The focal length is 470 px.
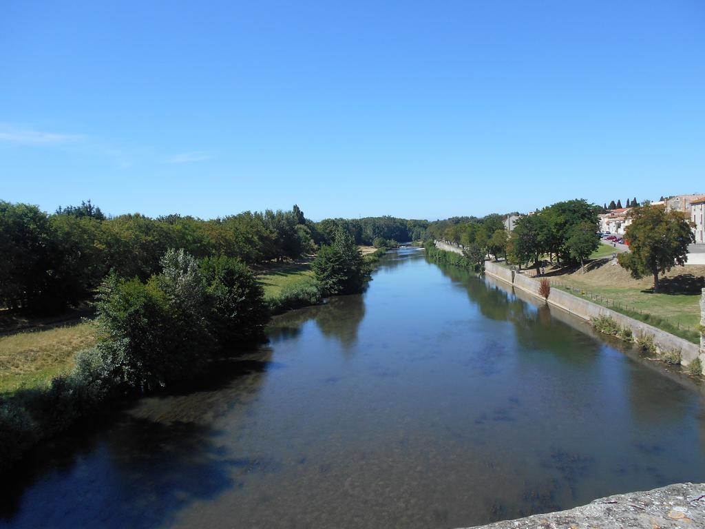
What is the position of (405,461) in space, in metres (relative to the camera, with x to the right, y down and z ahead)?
(1.62, 5.99, 14.21)

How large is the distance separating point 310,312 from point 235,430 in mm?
24741

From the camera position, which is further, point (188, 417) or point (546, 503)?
point (188, 417)

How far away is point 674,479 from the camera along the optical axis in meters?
12.5

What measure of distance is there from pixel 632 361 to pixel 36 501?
2435cm

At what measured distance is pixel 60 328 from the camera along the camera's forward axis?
82.8 feet

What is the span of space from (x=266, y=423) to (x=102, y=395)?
7.25 metres

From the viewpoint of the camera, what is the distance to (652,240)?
1128 inches

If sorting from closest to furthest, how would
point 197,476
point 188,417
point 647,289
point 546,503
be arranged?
point 546,503
point 197,476
point 188,417
point 647,289

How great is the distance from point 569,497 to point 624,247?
5387 cm

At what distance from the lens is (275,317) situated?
3934 cm

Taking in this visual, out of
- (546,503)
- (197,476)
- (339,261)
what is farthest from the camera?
(339,261)

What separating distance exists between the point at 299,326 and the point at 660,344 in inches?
912

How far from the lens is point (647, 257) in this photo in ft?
95.9

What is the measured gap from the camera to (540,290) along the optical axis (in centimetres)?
4256

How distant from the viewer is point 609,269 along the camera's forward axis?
4075cm

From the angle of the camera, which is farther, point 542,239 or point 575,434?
point 542,239

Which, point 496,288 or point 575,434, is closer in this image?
point 575,434

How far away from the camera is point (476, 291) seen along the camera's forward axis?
50875mm

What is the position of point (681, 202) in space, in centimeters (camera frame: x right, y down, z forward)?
(5142, -962, 7300)

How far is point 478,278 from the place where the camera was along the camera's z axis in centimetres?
6338

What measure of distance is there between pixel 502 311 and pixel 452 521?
29.5 m

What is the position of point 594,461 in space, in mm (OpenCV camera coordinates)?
(7022, 5723, 13570)
